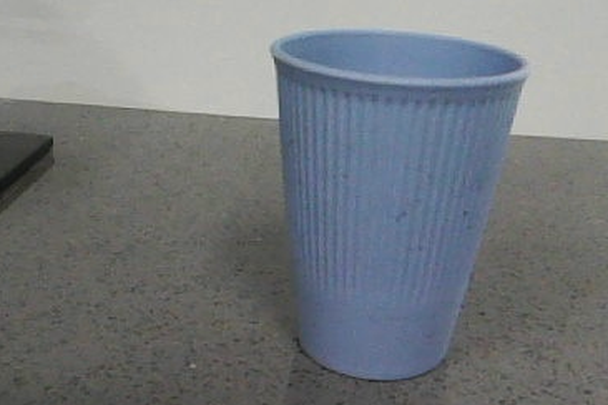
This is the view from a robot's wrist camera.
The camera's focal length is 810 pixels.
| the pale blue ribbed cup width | 66 millimeters |
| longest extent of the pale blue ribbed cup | 124 millimeters |
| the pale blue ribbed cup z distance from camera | 229 millimeters |
